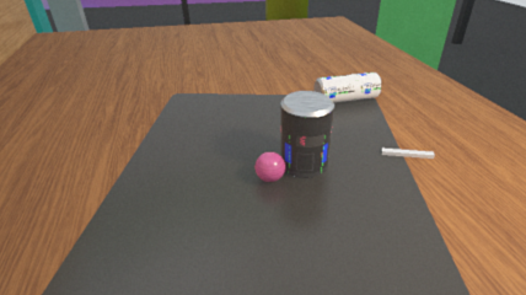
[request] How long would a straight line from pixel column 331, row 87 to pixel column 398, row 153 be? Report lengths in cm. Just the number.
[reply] 20
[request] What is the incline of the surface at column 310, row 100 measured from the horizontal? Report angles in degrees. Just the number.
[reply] 0
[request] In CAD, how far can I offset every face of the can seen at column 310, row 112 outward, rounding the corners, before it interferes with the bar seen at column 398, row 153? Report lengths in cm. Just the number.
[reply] 9
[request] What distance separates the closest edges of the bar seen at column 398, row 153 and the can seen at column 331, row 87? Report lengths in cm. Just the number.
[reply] 17
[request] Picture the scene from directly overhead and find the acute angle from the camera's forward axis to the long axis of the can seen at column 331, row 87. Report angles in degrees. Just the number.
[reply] 78
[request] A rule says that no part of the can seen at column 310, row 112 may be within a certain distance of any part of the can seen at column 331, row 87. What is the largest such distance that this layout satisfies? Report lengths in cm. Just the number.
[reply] 16
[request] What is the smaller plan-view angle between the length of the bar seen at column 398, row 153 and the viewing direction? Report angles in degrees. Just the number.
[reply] 79
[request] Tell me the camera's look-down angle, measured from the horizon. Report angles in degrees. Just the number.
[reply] 34
